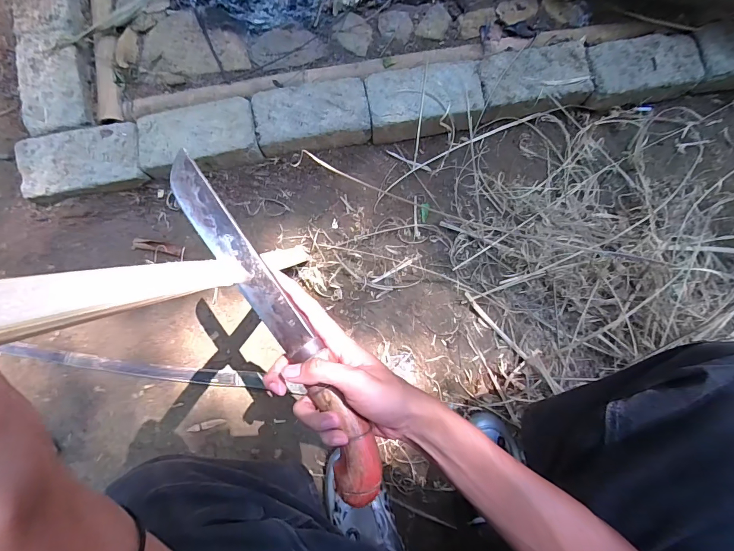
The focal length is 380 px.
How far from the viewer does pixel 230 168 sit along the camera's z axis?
2.344 ft

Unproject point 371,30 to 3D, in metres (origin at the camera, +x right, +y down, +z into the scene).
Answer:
(0.009, -0.478, 0.732)

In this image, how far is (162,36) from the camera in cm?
72.9

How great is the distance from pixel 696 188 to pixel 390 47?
2.035 ft

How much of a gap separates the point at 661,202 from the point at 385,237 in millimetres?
510

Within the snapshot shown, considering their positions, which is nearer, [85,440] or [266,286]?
[266,286]

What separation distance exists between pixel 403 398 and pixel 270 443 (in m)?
0.443

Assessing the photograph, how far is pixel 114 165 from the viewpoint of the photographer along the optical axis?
2.213 feet

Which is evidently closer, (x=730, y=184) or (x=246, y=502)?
(x=246, y=502)

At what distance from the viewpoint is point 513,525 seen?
1.024ft

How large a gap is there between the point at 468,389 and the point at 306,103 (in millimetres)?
591

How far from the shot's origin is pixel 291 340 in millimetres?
333

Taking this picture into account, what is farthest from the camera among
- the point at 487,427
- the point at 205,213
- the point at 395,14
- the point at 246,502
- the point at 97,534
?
the point at 395,14

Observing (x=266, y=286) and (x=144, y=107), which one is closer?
(x=266, y=286)

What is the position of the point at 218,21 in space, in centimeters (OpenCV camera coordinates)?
(-29.0, -49.8, 73.5)

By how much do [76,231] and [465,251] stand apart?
0.728m

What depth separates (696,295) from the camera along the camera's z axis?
24.76 inches

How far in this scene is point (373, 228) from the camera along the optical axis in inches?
28.38

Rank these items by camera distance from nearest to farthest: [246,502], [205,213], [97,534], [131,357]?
1. [97,534]
2. [246,502]
3. [205,213]
4. [131,357]

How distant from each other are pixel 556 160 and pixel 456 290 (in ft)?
1.084

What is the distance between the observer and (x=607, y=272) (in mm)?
653

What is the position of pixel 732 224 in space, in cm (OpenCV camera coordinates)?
(66.1, -9.3, 67.9)

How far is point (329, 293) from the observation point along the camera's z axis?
0.696m
